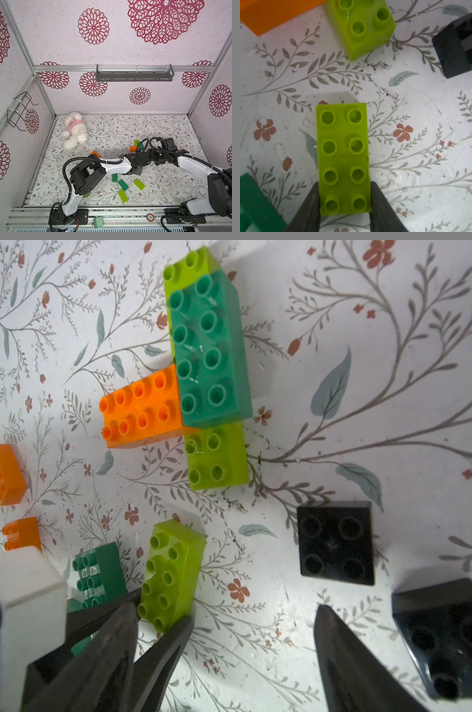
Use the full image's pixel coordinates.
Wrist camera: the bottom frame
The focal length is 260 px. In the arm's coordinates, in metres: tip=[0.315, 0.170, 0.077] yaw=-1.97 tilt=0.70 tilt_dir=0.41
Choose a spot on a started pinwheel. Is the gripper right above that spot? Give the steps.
Started pinwheel: at (202, 403)
Spot straight below the gripper: (288, 566)
Error right in the image ≈ -0.029 m
Error up in the image ≈ 0.082 m
Image right, in the arm's axes = (cos(yaw), sin(yaw)) = (cos(-1.97), sin(-1.97)) = (-0.389, -0.921)
Image up, in the arm's axes = (-sin(yaw), cos(yaw)) = (0.921, -0.389)
Move = error right × image right + error up × image up = -0.029 × (-0.389, -0.921) + 0.082 × (0.921, -0.389) = (0.087, -0.005) m
Goal = tip + move = (0.315, 0.170) + (0.087, -0.005) = (0.402, 0.165) m
Length of the move = √(0.087² + (-0.005)²) = 0.087 m
Lined up (within 0.02 m)? 0.087 ≥ 0.02, so no
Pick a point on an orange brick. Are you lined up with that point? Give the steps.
Orange brick: at (141, 411)
Spot straight below the gripper: (288, 566)
Error right in the image ≈ -0.073 m
Error up in the image ≈ 0.083 m
Image right, in the arm's axes = (cos(yaw), sin(yaw)) = (cos(-1.97), sin(-1.97)) = (-0.389, -0.921)
Image up, in the arm's axes = (-sin(yaw), cos(yaw)) = (0.921, -0.389)
Move = error right × image right + error up × image up = -0.073 × (-0.389, -0.921) + 0.083 × (0.921, -0.389) = (0.105, 0.035) m
Goal = tip + move = (0.315, 0.170) + (0.105, 0.035) = (0.420, 0.205) m
Length of the move = √(0.105² + 0.035²) = 0.111 m
Lined up (within 0.02 m)? 0.111 ≥ 0.02, so no
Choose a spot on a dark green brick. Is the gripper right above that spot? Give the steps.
Dark green brick: at (207, 350)
Spot straight below the gripper: (288, 566)
Error right in the image ≈ -0.026 m
Error up in the image ≈ 0.105 m
Image right, in the arm's axes = (cos(yaw), sin(yaw)) = (cos(-1.97), sin(-1.97)) = (-0.389, -0.921)
Image up, in the arm's axes = (-sin(yaw), cos(yaw)) = (0.921, -0.389)
Move = error right × image right + error up × image up = -0.026 × (-0.389, -0.921) + 0.105 × (0.921, -0.389) = (0.107, -0.017) m
Goal = tip + move = (0.315, 0.170) + (0.107, -0.017) = (0.422, 0.153) m
Length of the move = √(0.107² + (-0.017)²) = 0.108 m
Lined up (within 0.02 m)? 0.108 ≥ 0.02, so no
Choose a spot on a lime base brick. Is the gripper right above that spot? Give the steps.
Lime base brick: at (217, 456)
Spot straight below the gripper: (288, 566)
Error right in the image ≈ -0.033 m
Error up in the image ≈ 0.059 m
Image right, in the arm's axes = (cos(yaw), sin(yaw)) = (cos(-1.97), sin(-1.97)) = (-0.389, -0.921)
Image up, in the arm's axes = (-sin(yaw), cos(yaw)) = (0.921, -0.389)
Move = error right × image right + error up × image up = -0.033 × (-0.389, -0.921) + 0.059 × (0.921, -0.389) = (0.067, 0.007) m
Goal = tip + move = (0.315, 0.170) + (0.067, 0.007) = (0.382, 0.177) m
Length of the move = √(0.067² + 0.007²) = 0.067 m
Lined up (within 0.02 m)? 0.067 ≥ 0.02, so no
